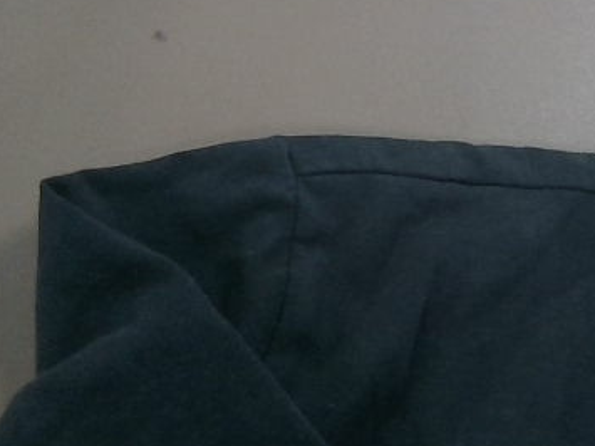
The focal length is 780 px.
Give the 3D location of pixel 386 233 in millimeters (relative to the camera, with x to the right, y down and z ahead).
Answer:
(25, 3, 219)

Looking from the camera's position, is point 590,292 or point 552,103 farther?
point 552,103

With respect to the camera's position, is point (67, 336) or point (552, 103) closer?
point (67, 336)

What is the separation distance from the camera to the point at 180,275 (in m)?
0.203

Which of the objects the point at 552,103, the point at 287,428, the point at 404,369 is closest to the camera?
the point at 287,428

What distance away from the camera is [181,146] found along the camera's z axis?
0.760 ft

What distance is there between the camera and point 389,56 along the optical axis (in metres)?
0.250

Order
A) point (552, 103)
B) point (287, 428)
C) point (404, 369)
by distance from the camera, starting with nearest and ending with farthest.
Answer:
point (287, 428) < point (404, 369) < point (552, 103)

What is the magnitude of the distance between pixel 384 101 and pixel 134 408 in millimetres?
119

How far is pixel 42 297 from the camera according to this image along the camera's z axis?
0.200m

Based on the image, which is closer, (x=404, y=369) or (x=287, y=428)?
(x=287, y=428)

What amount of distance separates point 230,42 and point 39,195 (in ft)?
0.244

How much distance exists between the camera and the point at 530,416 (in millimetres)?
207

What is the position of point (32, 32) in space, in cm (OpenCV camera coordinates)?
(-7.6, -5.5, 23.9)

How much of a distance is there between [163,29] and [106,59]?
20 millimetres

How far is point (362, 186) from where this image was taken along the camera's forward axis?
223 millimetres

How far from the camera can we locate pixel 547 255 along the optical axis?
223mm

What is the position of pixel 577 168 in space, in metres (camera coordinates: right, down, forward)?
(0.087, -0.017, 0.236)

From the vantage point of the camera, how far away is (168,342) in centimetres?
19.1

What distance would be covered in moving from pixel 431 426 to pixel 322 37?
125mm

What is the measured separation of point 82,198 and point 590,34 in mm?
174

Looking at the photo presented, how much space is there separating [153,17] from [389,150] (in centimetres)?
8.3

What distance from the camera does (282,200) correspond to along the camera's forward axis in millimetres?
219
